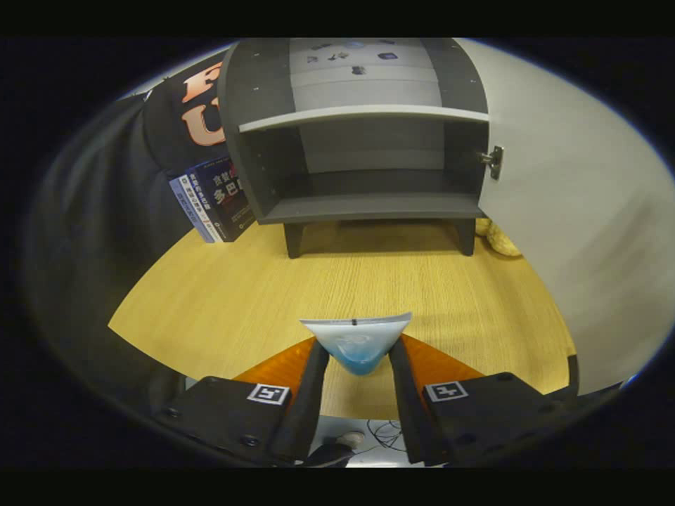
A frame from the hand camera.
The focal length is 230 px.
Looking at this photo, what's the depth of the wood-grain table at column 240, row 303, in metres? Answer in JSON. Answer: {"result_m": 0.363}
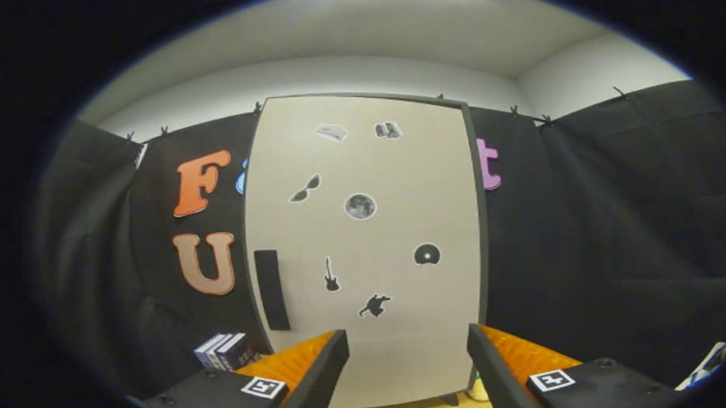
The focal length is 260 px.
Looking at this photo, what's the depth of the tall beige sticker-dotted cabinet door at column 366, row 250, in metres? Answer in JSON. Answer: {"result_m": 0.407}
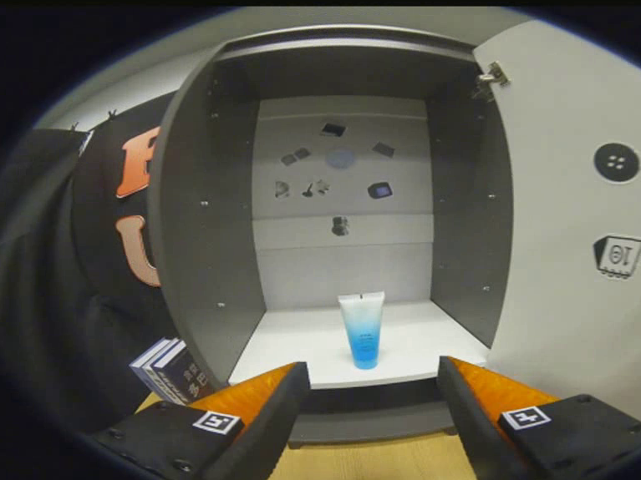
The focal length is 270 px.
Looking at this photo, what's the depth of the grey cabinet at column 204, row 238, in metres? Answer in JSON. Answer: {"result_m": 0.329}
